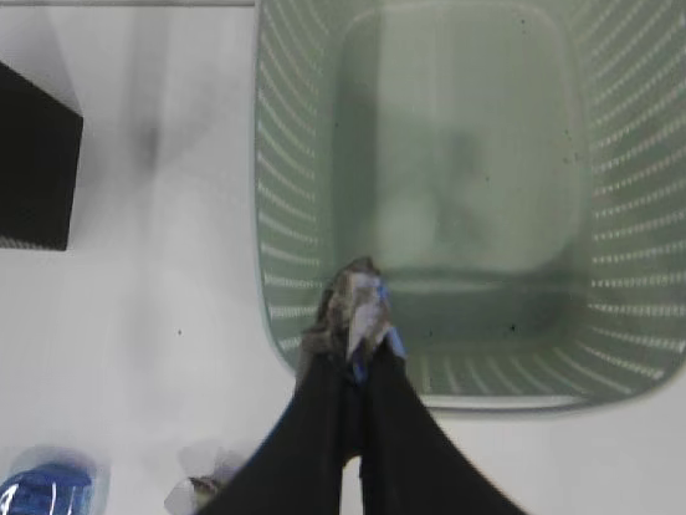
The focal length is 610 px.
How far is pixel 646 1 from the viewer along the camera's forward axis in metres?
0.238

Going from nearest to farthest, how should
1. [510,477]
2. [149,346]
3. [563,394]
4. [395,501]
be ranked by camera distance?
[395,501]
[563,394]
[510,477]
[149,346]

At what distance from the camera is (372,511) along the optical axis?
10.1 cm

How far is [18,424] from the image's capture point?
0.306 metres

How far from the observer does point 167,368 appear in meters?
0.303

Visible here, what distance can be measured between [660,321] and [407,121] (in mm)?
151

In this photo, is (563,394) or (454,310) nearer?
(563,394)

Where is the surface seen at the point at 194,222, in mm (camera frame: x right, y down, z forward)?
(-76, -18, 312)

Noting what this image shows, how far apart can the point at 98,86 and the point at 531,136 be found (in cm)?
22.6

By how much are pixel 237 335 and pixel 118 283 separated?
0.221ft

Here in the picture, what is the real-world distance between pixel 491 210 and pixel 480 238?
1.5 centimetres

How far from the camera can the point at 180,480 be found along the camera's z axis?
0.296 meters

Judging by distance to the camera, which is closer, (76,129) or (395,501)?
(395,501)

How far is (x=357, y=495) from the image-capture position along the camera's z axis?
0.943 feet

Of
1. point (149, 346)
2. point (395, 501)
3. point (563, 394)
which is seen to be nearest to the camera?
point (395, 501)

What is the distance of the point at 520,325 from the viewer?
0.938 feet

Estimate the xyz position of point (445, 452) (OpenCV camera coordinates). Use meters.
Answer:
(0.014, 0.026, 0.083)

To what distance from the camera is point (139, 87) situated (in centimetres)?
32.5

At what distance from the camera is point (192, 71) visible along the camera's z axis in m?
0.323

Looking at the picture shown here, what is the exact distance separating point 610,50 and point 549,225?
0.270ft

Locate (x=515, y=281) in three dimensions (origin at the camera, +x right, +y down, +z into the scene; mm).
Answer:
(82, 12, 289)

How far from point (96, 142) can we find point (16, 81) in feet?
0.186
